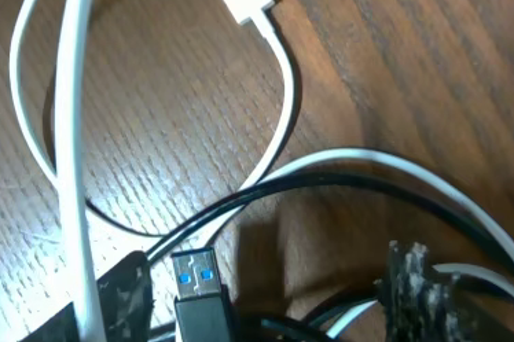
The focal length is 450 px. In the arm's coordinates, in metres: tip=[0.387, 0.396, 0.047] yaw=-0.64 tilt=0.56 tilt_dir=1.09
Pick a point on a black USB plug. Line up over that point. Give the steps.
Black USB plug: at (202, 305)
Where the gripper would land: (273, 260)
Offset right in the image ≈ -0.018 m
Offset up in the image ≈ -0.008 m
Image right, in the arm's axes = (cos(yaw), sin(yaw)) = (cos(-0.64), sin(-0.64)) = (0.802, -0.597)
Image up, in the arm's axes = (-sin(yaw), cos(yaw)) = (0.597, 0.802)
Move = offset right × image right + offset up × image up = -0.018 × (0.802, -0.597) + (-0.008) × (0.597, 0.802) = (-0.019, 0.004) m
Target = tip + move = (0.387, 0.396) + (-0.019, 0.004) = (0.368, 0.400) m
Length of the move = √((-0.019)² + 0.004²) = 0.019 m
Lined up already (within 0.02 m)? 0.019 < 0.02, so yes
